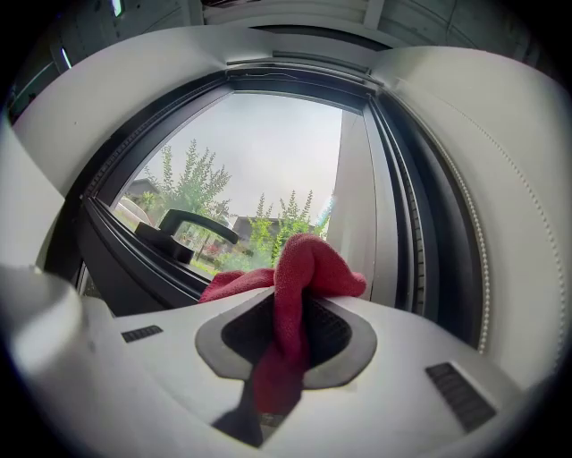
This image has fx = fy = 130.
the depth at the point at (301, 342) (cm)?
8.3
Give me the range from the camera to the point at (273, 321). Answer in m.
0.087
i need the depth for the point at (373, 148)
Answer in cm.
29.3
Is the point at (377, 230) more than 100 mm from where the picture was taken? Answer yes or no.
Yes
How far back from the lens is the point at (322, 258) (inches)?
3.9
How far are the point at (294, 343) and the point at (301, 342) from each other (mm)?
7
